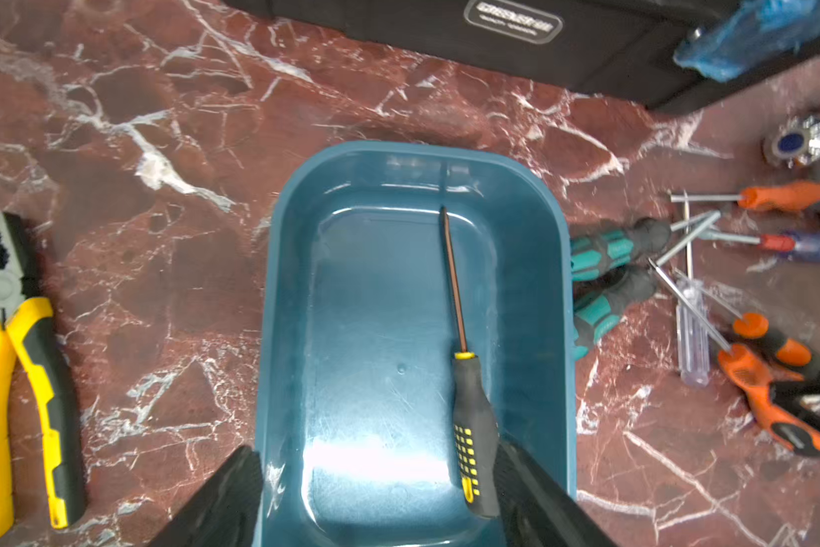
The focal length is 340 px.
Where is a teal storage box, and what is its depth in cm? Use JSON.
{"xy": [272, 280], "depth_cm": 16.6}
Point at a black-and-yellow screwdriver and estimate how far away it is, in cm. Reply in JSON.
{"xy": [471, 420], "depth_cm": 21.3}
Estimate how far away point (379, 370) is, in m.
0.23
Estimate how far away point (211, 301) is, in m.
0.22
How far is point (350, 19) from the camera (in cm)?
23.0
